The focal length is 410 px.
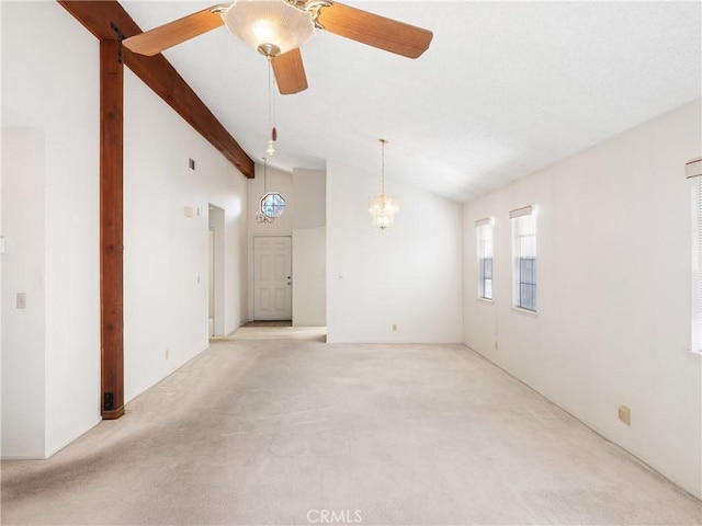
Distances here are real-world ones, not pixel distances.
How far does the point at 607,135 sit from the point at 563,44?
1154mm

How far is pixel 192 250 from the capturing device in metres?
5.71

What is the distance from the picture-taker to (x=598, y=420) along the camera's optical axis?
3.22 m

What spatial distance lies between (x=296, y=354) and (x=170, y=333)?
1.83 meters

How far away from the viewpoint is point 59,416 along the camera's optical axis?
9.53 feet

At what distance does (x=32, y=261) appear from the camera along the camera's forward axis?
2.77 metres

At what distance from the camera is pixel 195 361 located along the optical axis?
5.66 m

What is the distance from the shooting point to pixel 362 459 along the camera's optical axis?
9.08 ft

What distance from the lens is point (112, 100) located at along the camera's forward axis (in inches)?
136

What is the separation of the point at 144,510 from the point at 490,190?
5.06m

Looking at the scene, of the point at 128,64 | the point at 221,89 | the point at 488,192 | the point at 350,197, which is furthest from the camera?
the point at 350,197

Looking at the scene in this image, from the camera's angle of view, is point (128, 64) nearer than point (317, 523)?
No

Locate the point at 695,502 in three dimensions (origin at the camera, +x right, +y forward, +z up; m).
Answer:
(1.89, 2.27, -1.32)

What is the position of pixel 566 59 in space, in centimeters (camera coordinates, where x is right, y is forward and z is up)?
(123, 237, 117)

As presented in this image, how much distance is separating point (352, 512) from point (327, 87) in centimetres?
343

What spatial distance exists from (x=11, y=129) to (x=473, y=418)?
406cm

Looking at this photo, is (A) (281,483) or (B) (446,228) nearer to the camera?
(A) (281,483)

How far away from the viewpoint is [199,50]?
3912 mm

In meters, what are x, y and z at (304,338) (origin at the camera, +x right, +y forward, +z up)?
(-0.83, 7.35, -1.34)

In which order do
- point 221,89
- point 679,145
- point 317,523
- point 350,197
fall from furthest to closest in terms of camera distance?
point 350,197 > point 221,89 > point 679,145 > point 317,523

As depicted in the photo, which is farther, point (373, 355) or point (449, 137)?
point (373, 355)

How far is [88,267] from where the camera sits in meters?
3.24

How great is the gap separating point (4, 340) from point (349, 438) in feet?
8.04
